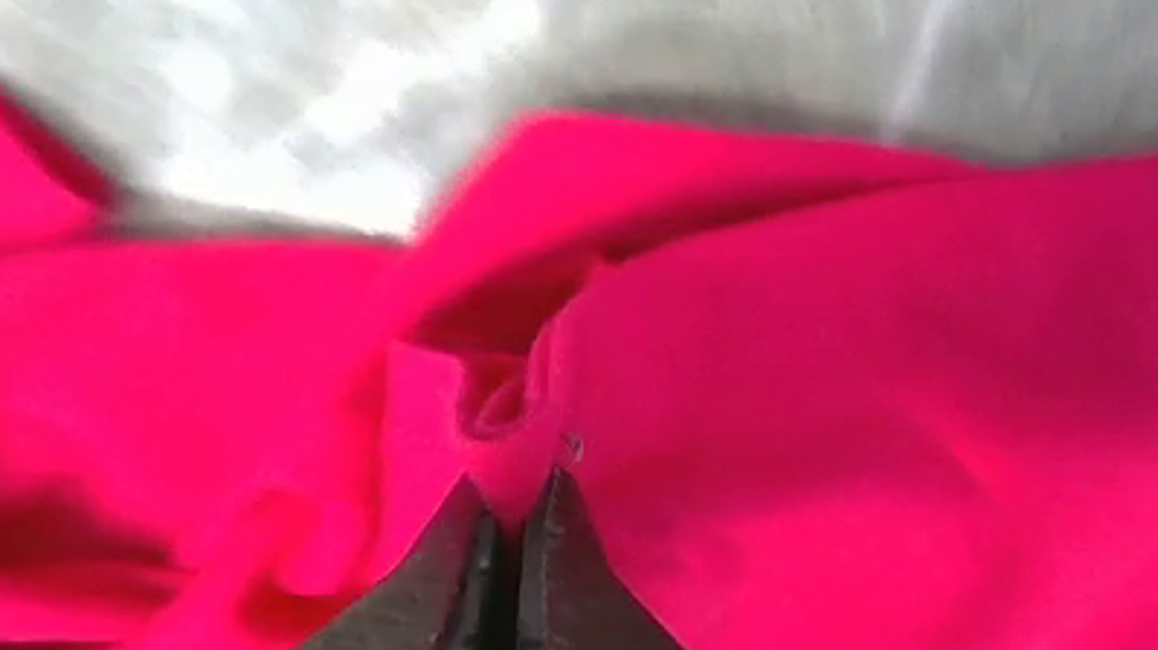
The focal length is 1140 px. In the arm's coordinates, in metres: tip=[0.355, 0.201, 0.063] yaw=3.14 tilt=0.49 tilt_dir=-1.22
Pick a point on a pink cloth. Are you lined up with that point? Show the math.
Pink cloth: at (973, 454)
Going straight down, the gripper lands at: (582, 354)
Offset right in the picture ≈ 0.061 m
Offset up in the picture ≈ -0.006 m
Picture right, in the arm's axes = (cos(yaw), sin(yaw)) = (cos(3.14), sin(3.14)) = (-1.000, 0.002)
Picture up, in the arm's axes = (-sin(yaw), cos(yaw)) = (-0.002, -1.000)
Move = offset right × picture right + offset up × picture up = 0.061 × (-1.000, 0.002) + (-0.006) × (-0.002, -1.000) = (-0.061, 0.006) m
Goal = tip + move = (0.355, 0.201) + (-0.061, 0.006) = (0.294, 0.207) m
Distance to move = √((-0.061)² + 0.006²) = 0.061 m
Lined up (within 0.02 m)? 0.061 ≥ 0.02, so no
